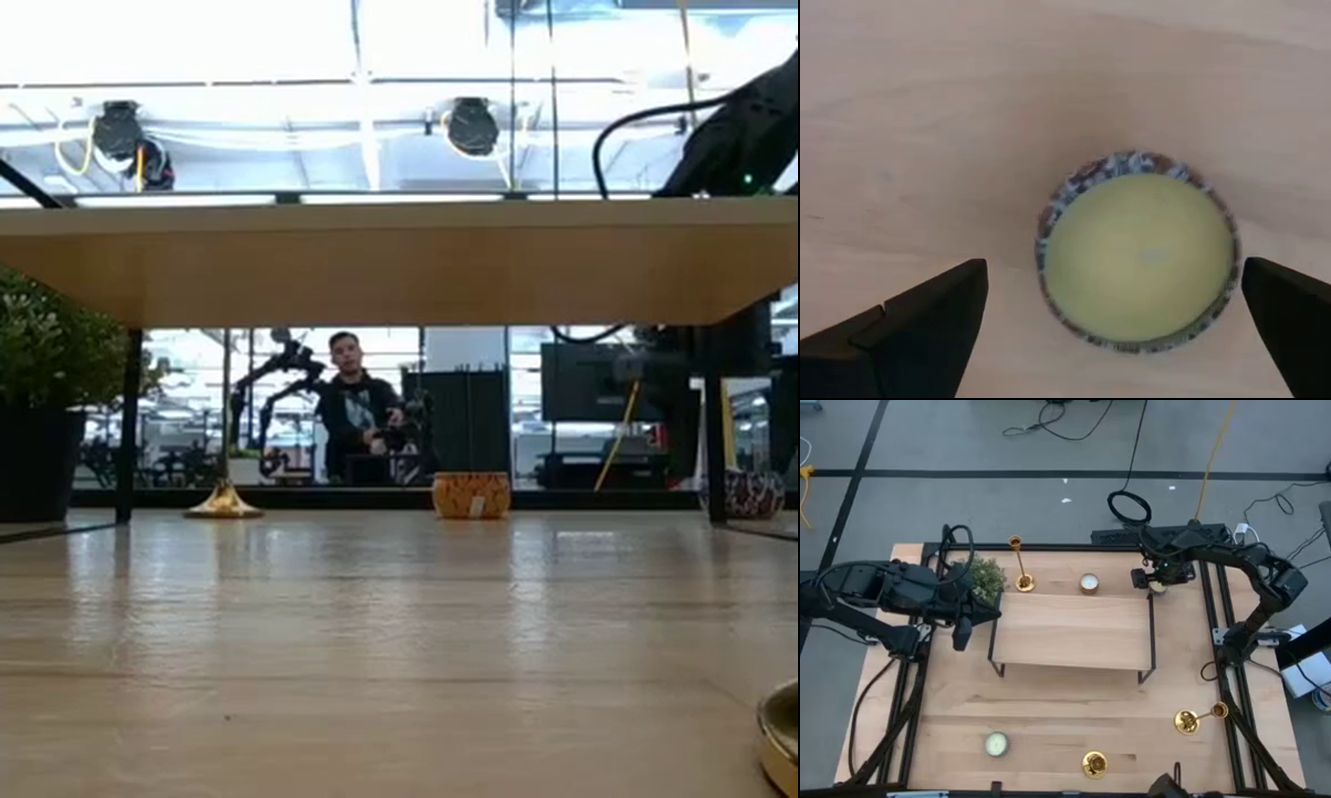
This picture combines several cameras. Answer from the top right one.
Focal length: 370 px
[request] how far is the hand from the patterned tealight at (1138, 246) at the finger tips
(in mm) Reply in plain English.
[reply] From the fingertips, the distance to the patterned tealight at (1138, 246) comes to 11 millimetres.
